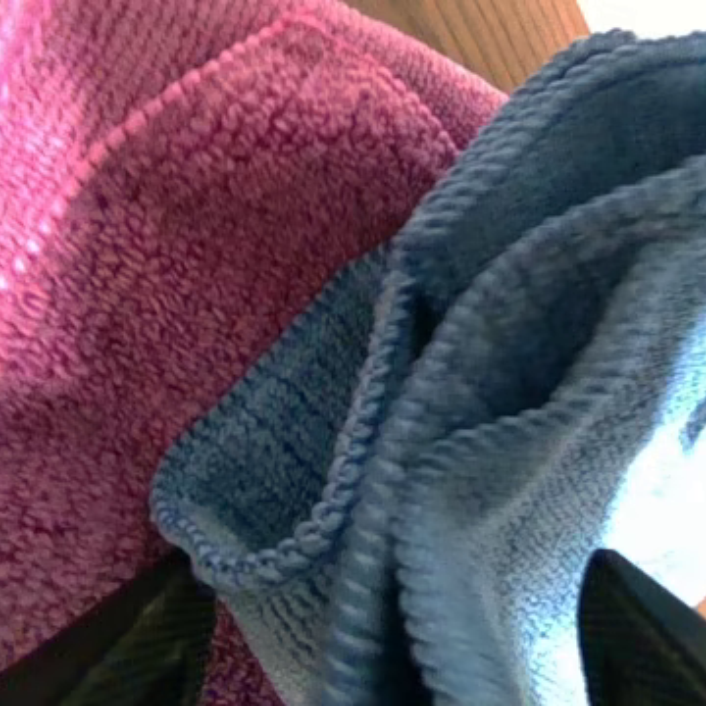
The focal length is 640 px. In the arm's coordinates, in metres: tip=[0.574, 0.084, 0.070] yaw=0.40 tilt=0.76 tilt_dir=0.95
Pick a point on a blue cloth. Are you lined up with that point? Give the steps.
Blue cloth: pixel (652, 265)
Going straight down, the gripper lands at: (382, 579)
Error right in the image ≈ 0.027 m
Error up in the image ≈ 0.047 m
Image right, in the arm's axes = (cos(yaw), sin(yaw)) = (cos(0.40), sin(0.40)) = (0.921, 0.389)
Image up, in the arm's axes = (-sin(yaw), cos(yaw)) = (-0.389, 0.921)
Move = error right × image right + error up × image up = 0.027 × (0.921, 0.389) + 0.047 × (-0.389, 0.921) = (0.007, 0.054) m
Target = tip + move = (0.574, 0.084) + (0.007, 0.054) = (0.581, 0.138) m
Length of the move = √(0.007² + 0.054²) = 0.054 m
Lined up (within 0.02 m)? 0.054 ≥ 0.02, so no
